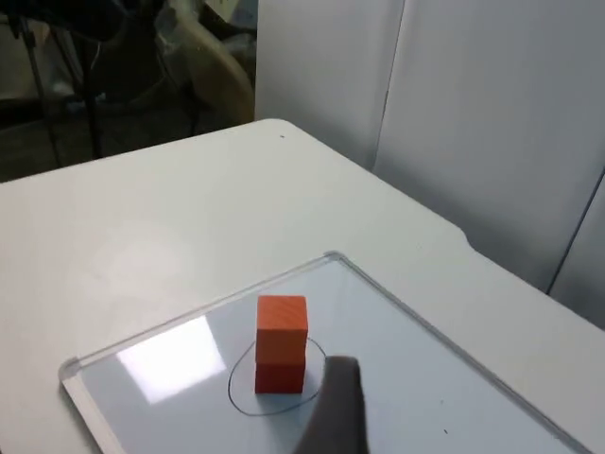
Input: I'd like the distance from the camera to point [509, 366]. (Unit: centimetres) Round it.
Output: Roughly 68 cm from the viewpoint.
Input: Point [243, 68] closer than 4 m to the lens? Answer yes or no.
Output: yes
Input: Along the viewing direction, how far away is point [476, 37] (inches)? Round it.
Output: Point [476, 37] sits about 33 in away.
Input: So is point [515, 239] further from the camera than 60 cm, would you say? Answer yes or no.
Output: yes
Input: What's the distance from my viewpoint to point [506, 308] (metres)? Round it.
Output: Looks like 0.77 m.
